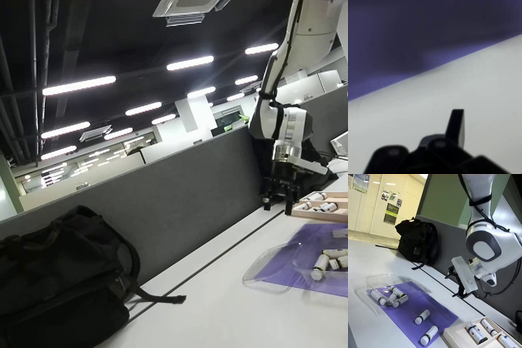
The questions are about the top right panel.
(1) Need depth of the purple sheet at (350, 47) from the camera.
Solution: 18.8cm
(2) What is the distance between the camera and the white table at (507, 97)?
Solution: 26.8cm
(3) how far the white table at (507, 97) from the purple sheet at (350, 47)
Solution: 15.7cm
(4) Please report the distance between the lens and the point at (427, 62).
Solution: 21.6cm
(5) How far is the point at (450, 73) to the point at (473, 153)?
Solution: 10.0cm
